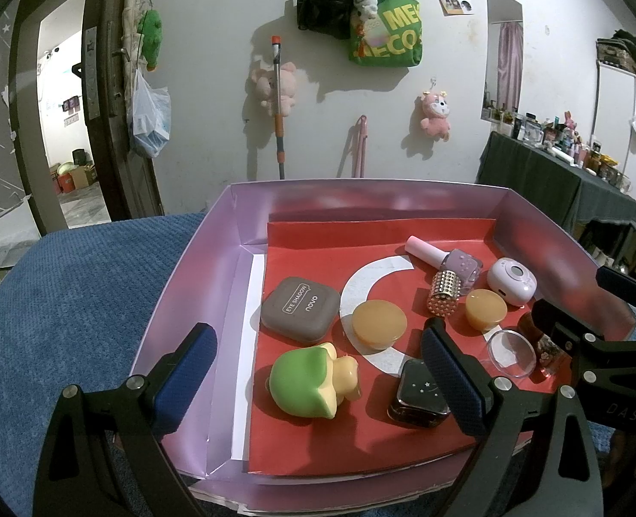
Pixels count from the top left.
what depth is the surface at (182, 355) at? 8.1 cm
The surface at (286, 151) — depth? 118.2 cm
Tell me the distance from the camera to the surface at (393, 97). 105.0 cm
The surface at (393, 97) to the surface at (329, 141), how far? 38.6 cm
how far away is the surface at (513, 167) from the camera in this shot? 101.8 cm
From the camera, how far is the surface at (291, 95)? 95.8 cm
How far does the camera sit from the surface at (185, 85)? 92.3 cm
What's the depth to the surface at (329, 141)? 116.9 cm
